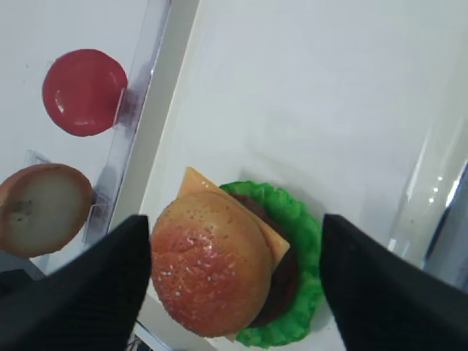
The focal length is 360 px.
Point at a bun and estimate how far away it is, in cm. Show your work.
Position in the image: (213, 261)
Edge pixels: (210, 193), (213, 336)
Apparent size = √((213 - 210)² + (336 - 193)²) = 143 px
Actual size ≈ 8.2 cm
Depth = focal length × actual size / apparent size = 360 × 8.2 / 143 = 20.6 cm
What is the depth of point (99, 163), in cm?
39.5
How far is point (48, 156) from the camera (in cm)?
44.3
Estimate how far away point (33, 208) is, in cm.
32.8
